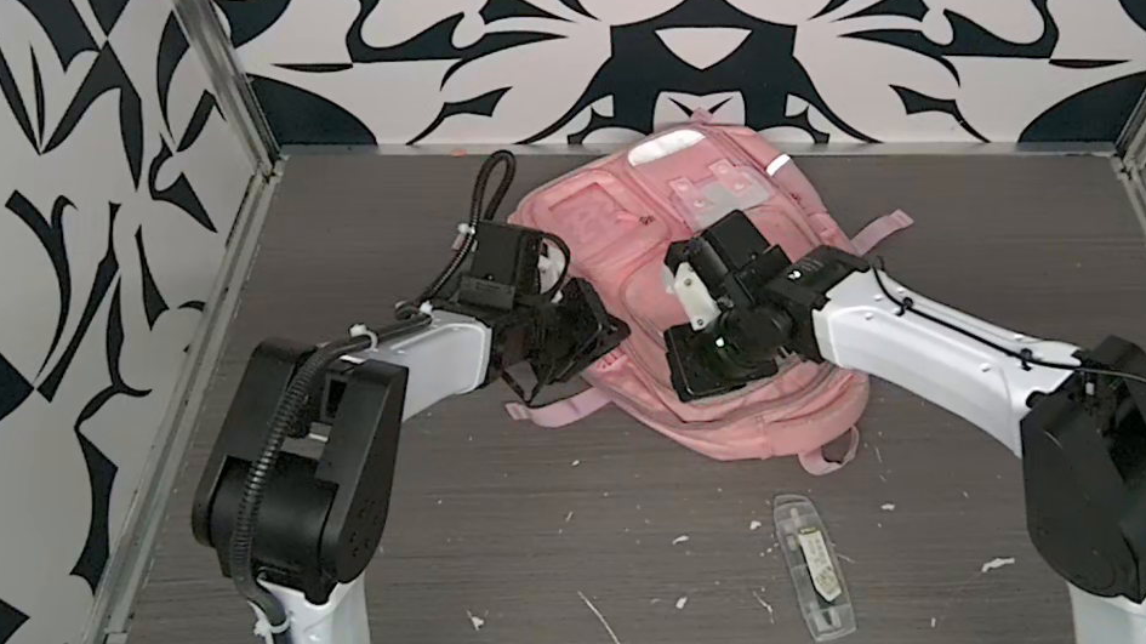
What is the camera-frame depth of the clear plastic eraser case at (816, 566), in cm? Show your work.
Physical span: about 14.6 cm
Opposite edges: (785, 490), (846, 641)
Span in the image = sqrt((846 - 785)^2 + (641 - 490)^2) = 163 px
Focal length: about 920 px
Depth = focal length * physical span / span in the image = 920 * 14.6 / 163 = 82.4 cm
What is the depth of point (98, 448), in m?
0.928
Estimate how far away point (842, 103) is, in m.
1.240
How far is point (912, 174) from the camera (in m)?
1.254
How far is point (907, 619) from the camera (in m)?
0.857
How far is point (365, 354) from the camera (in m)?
0.572
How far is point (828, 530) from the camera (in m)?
0.901
